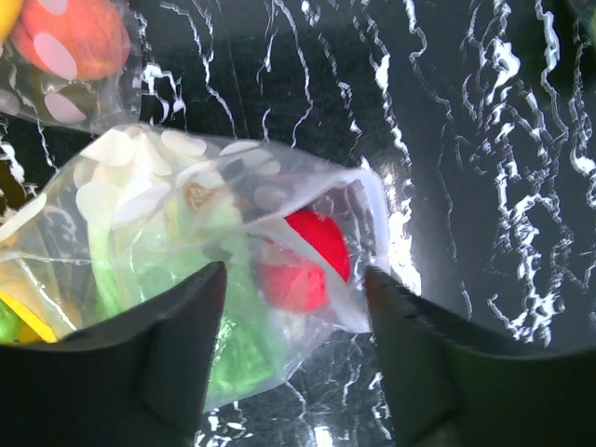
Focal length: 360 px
Estimate the camera's range to pixel column 557, row 15. Give it in cm. From the viewpoint of this photo, pixel column 557, row 15 is 34.3 cm away.
distance camera pixel column 469, row 383
Give it in cm. From where the picture was taken, pixel column 469, row 383 is about 6.1 cm away.
Is it more than 80 cm from the camera to pixel column 492, row 172? Reply YES or NO. NO
